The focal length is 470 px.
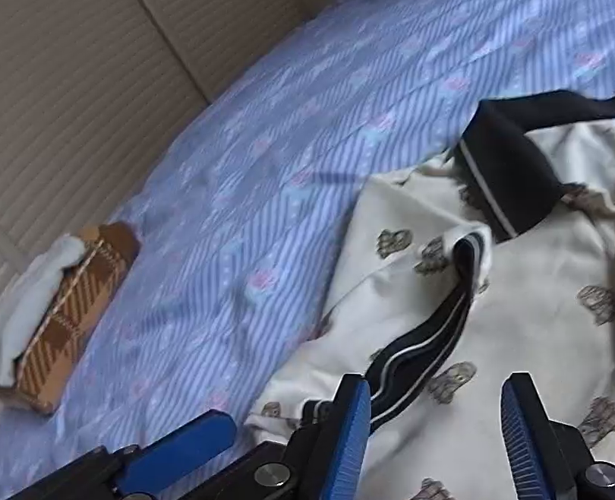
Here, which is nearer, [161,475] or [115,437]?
[161,475]

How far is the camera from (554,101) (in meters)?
0.241

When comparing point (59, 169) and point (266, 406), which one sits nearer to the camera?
point (266, 406)

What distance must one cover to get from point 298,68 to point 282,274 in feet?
1.630

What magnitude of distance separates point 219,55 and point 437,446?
1.822 meters

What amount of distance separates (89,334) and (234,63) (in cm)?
155.1

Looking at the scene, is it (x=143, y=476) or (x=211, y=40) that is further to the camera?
(x=211, y=40)

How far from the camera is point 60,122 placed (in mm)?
1221

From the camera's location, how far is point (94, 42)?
51.55 inches

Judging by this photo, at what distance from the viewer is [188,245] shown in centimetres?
44.1

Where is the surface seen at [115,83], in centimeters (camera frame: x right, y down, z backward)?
(-65.6, -52.3, -137.5)

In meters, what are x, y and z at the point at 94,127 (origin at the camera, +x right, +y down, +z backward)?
(-0.681, -0.368, -1.316)

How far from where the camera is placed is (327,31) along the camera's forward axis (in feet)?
2.942

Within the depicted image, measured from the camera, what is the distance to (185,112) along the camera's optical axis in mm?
1596

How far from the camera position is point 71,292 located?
0.473 meters

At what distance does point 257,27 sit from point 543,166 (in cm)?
196.2

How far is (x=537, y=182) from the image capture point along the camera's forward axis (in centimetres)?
20.2

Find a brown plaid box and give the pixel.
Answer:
(71,301)
